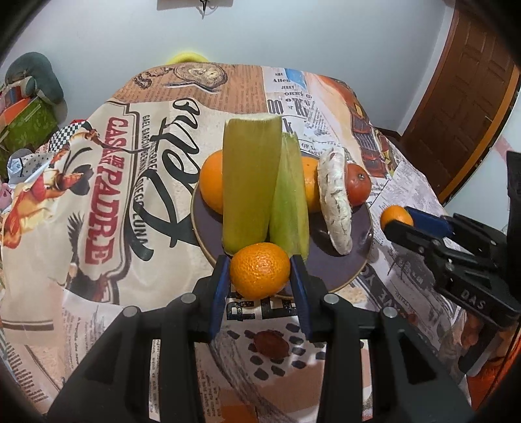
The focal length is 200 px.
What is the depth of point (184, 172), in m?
0.228
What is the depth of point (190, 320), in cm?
6.8
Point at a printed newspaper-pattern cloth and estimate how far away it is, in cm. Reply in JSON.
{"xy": [123, 195], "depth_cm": 19.3}
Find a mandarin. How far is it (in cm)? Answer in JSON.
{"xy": [260, 271], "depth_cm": 12.4}
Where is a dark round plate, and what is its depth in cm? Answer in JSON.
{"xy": [338, 270], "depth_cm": 17.1}
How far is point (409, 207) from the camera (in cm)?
15.6
